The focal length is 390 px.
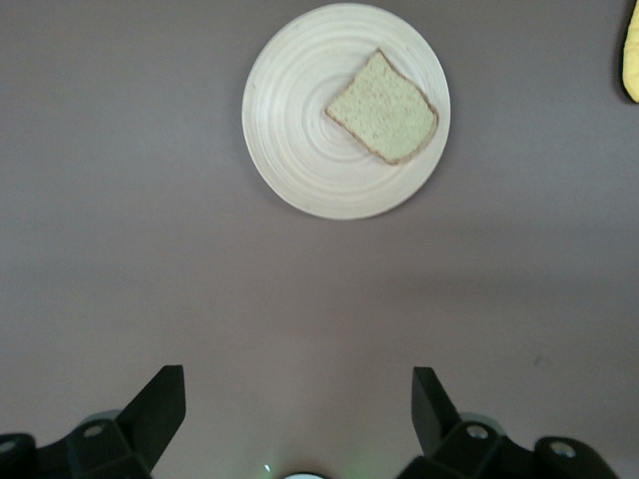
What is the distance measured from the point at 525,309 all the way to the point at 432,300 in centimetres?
15.2

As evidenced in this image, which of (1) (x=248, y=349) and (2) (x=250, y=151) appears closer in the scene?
(2) (x=250, y=151)

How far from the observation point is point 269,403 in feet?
2.277

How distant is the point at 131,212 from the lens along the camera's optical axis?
0.647 m

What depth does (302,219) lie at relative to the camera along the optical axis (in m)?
0.634

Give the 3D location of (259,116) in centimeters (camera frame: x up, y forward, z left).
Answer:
(19.1, 57.9, 9.5)

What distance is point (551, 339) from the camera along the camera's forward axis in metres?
0.637

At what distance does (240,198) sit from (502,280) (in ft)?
1.471

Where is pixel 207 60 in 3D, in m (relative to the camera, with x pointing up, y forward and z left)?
(0.286, 0.599, 0.180)

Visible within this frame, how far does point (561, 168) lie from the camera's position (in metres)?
0.589

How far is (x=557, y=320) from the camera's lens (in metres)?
0.630

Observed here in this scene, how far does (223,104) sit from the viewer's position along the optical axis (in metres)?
0.610

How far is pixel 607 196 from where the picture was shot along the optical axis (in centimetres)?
58.9

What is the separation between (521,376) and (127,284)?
696mm

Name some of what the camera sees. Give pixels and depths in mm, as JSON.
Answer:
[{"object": "plate", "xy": [299, 150], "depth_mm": 599}]

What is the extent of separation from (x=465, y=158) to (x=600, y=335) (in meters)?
0.369

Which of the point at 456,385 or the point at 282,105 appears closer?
the point at 282,105

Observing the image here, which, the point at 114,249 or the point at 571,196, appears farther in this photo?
the point at 114,249
